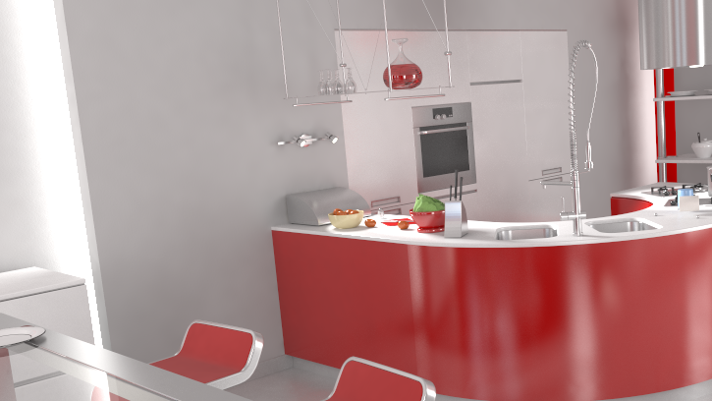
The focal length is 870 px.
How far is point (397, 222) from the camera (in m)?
5.01
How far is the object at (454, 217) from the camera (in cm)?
440.7
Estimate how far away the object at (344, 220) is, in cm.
495.8
